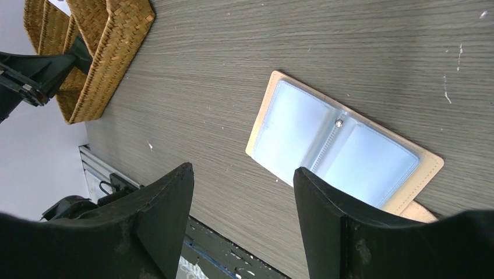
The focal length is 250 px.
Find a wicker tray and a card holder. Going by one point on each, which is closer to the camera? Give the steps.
Wicker tray: at (112, 22), depth ≈ 31.7 cm
Card holder: at (311, 133), depth ≈ 23.3 cm
Comparison: 23.3 < 31.7
Closer to the camera: card holder
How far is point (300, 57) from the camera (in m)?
0.230
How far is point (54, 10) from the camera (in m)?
0.457
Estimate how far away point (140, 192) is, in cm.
9.7
